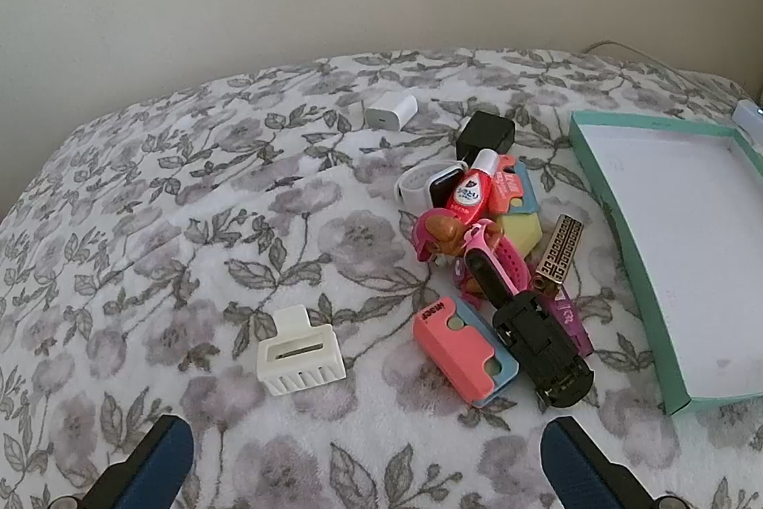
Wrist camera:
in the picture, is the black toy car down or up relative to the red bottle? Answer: Down
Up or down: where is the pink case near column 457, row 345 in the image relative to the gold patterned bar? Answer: Down
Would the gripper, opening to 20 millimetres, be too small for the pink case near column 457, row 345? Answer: Yes
